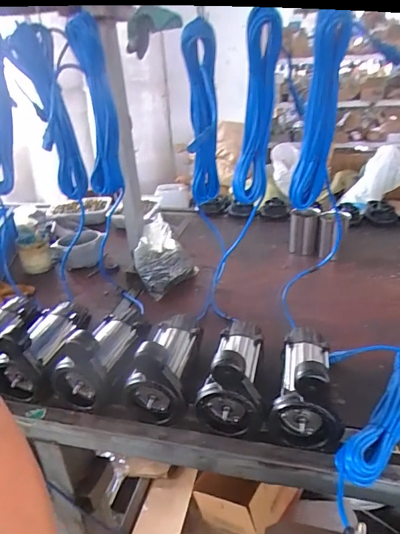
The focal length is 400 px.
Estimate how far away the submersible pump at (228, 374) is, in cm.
78.2
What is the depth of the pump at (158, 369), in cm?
81.1
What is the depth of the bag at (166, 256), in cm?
116.1
